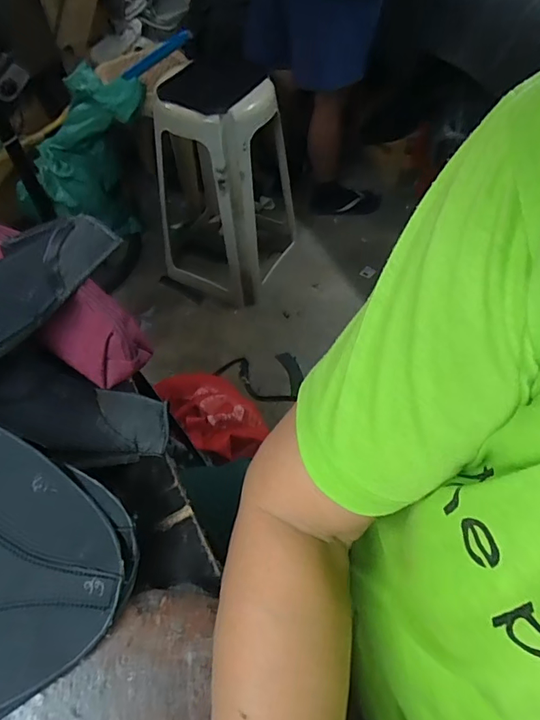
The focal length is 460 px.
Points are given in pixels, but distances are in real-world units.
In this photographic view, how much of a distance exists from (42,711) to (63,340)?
0.27 m

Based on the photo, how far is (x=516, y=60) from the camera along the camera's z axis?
36.06 inches

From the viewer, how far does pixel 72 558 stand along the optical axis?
30.2 centimetres

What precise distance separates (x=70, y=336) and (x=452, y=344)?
346 millimetres

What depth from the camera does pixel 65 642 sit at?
11.30 inches

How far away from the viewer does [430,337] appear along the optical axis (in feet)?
0.58

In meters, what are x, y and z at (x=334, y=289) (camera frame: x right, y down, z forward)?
(0.202, -0.222, 1.454)

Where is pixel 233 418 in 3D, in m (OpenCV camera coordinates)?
(-0.077, 0.125, 0.988)

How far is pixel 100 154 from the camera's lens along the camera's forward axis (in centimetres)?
137.3

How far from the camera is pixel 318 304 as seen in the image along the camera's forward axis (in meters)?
1.44

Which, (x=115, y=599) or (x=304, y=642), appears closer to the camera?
(x=304, y=642)

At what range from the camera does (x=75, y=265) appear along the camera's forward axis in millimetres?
404

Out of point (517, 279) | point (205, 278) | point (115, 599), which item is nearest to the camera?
point (517, 279)

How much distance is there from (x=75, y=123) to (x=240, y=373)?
2.690 ft

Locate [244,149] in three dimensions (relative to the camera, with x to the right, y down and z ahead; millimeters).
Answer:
(-59, -487, 1069)

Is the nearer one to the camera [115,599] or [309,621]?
[309,621]

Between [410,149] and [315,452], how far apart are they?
1.55m

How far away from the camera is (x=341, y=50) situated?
1.40m

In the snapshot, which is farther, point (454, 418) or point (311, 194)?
point (311, 194)

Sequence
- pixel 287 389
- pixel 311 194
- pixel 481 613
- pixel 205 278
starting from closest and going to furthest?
1. pixel 481 613
2. pixel 287 389
3. pixel 205 278
4. pixel 311 194

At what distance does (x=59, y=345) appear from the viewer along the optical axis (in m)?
0.42

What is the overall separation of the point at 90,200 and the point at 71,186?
0.07m

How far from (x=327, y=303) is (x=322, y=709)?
127.6cm
